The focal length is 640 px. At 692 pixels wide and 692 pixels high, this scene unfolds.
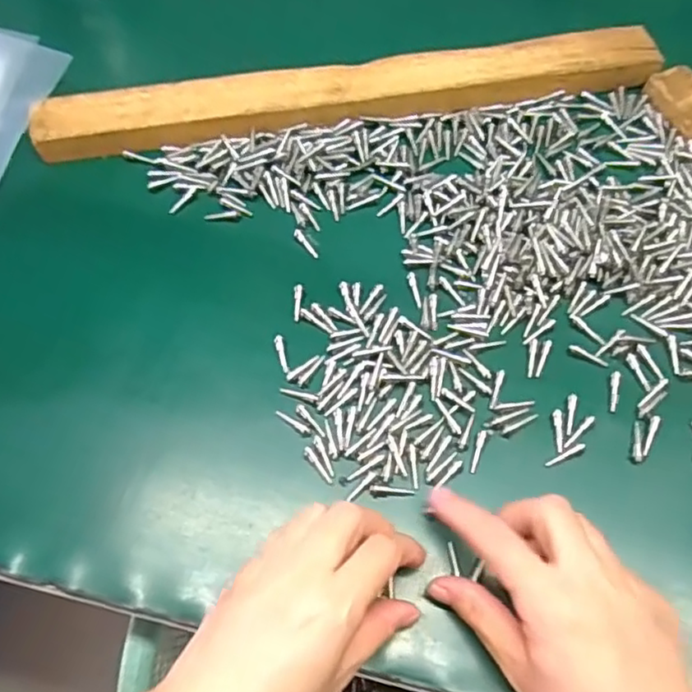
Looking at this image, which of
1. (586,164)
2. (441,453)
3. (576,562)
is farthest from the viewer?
(586,164)

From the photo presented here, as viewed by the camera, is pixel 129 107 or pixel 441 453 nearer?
pixel 441 453

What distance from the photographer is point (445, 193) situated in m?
0.439

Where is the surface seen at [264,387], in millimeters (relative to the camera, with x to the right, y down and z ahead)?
(-49, 25, 385)

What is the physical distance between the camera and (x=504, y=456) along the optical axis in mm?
366

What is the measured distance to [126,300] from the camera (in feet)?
1.353

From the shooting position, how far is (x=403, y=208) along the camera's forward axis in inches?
17.28

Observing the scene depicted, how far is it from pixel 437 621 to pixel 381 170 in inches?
11.45

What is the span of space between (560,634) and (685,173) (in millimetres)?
323

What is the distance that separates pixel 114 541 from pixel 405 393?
0.182 metres

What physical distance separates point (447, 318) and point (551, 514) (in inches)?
5.53

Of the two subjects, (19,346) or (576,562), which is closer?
(576,562)

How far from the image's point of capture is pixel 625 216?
421mm

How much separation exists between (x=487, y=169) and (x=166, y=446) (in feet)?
0.916

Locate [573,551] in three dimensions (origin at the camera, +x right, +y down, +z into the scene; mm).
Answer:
(104, 94, 295)

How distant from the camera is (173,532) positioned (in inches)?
13.85

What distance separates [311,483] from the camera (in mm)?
361

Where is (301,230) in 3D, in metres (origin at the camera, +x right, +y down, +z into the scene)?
(-0.030, -0.077, 0.431)

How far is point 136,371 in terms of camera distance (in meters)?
0.393

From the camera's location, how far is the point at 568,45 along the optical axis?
0.469 meters

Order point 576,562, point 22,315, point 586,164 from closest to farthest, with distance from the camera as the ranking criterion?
1. point 576,562
2. point 22,315
3. point 586,164

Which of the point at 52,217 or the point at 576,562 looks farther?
the point at 52,217

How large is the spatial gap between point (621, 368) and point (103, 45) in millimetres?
543
